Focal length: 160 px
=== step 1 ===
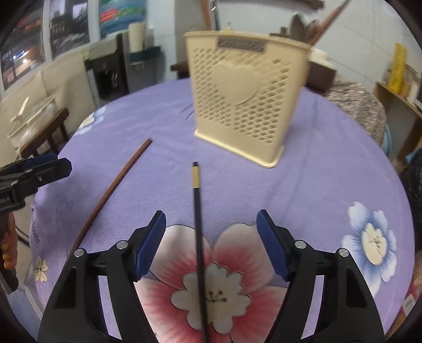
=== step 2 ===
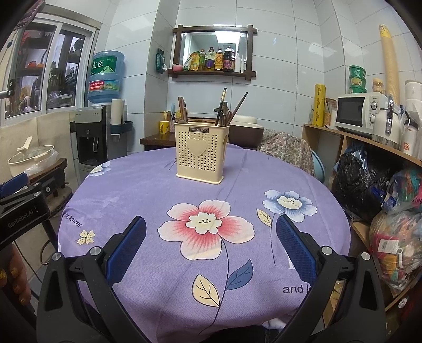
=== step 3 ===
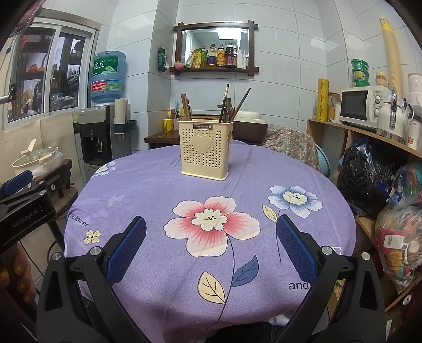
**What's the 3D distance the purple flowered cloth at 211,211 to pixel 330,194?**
0.336 m

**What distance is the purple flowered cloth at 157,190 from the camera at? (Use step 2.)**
0.385 m

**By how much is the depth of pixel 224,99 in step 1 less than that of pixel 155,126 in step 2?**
1.076 m

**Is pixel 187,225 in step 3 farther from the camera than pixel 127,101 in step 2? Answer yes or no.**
no

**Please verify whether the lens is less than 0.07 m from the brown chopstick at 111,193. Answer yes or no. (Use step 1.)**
no

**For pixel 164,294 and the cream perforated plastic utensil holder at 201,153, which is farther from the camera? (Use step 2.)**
the cream perforated plastic utensil holder at 201,153

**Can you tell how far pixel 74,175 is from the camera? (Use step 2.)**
0.915 m

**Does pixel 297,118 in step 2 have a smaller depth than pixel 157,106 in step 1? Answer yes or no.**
no

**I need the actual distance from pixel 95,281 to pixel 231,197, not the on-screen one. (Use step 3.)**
0.332 m

